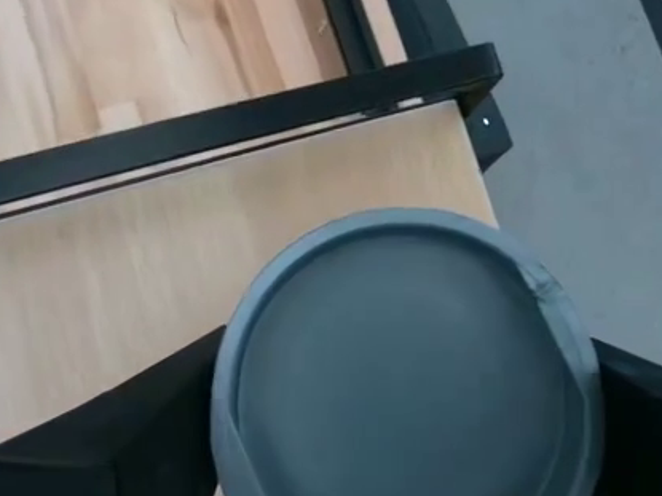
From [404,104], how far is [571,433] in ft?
0.332

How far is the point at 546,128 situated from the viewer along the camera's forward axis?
49.19 inches

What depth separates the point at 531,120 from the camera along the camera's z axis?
1248mm

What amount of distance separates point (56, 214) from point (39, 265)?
0.017 metres

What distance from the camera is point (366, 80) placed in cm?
14.8

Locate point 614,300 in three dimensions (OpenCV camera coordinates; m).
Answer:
(0.678, 0.126, 1.211)

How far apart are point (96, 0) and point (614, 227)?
1235 mm

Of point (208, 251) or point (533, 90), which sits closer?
point (208, 251)

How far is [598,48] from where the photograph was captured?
1.295 meters

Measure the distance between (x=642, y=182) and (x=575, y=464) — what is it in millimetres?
1400

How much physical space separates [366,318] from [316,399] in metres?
0.016

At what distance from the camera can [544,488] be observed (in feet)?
0.277

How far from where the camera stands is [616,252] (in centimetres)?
122.6

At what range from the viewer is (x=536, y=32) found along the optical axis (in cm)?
128.2

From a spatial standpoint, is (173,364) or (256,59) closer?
(173,364)

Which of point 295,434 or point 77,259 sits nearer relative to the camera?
point 295,434

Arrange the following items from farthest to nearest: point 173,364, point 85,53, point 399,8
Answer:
1. point 399,8
2. point 85,53
3. point 173,364

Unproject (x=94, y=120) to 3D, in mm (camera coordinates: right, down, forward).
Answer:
(-144, -78, 323)

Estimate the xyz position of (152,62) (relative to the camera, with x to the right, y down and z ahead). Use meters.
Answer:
(-0.112, -0.116, 0.331)

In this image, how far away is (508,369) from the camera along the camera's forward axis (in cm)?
8.9

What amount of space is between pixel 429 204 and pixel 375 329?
3.76 inches

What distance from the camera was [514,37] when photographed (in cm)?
127.3

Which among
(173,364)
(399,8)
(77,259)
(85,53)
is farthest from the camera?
(399,8)
